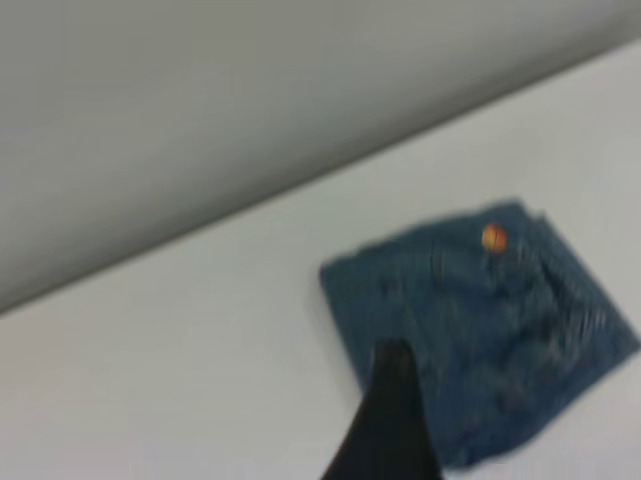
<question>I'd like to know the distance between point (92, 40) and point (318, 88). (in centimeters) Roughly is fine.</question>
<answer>around 26 centimeters</answer>
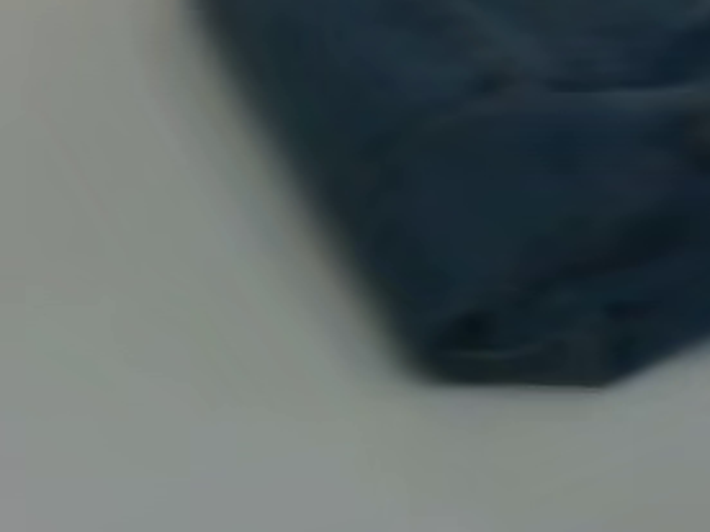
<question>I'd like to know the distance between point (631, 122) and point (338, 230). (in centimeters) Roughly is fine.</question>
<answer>around 11 centimeters</answer>
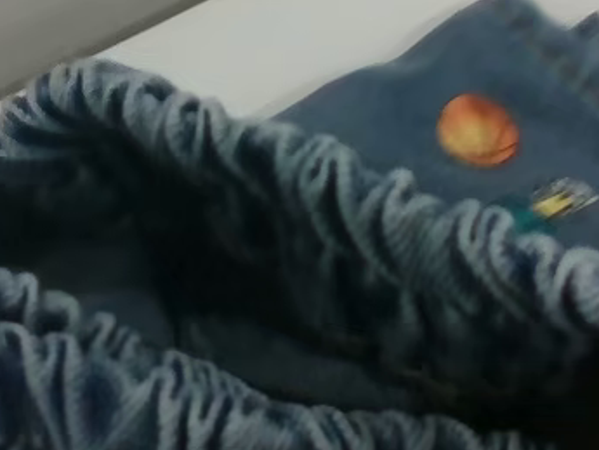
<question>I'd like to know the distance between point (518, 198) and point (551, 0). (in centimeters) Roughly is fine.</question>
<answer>around 9 centimeters</answer>
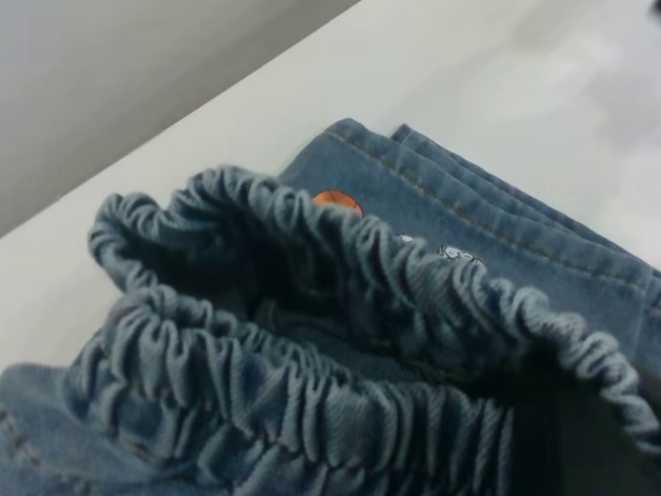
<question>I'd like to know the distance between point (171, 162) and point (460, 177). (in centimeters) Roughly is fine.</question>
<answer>around 17 centimeters</answer>
